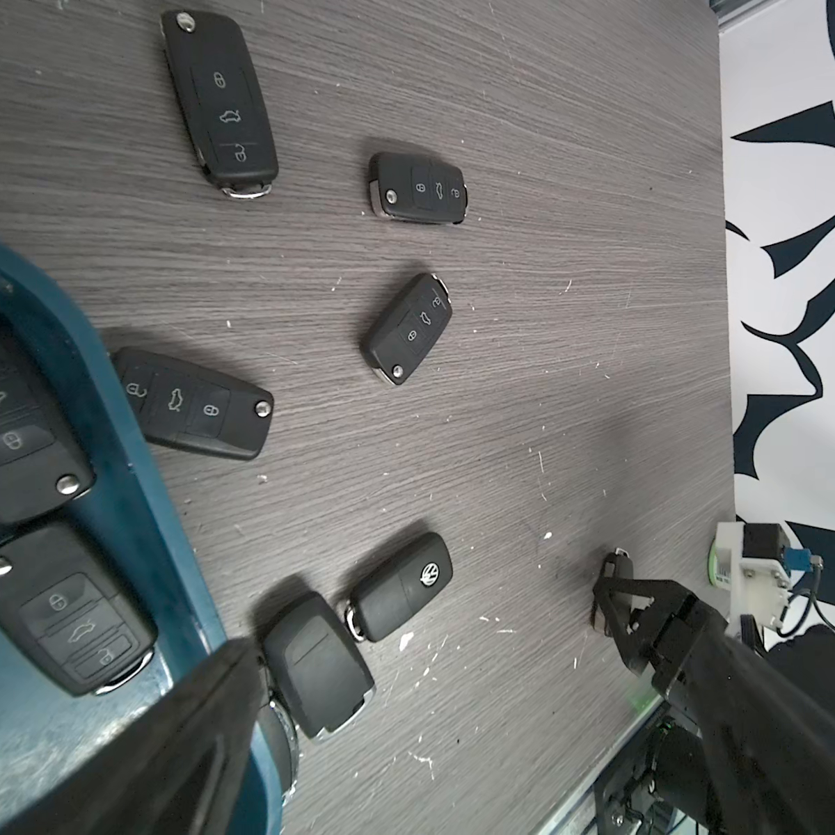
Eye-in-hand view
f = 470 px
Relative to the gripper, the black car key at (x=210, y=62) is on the left.
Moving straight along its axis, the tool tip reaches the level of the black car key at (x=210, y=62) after 178 millimeters.
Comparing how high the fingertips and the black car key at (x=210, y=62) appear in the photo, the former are lower.
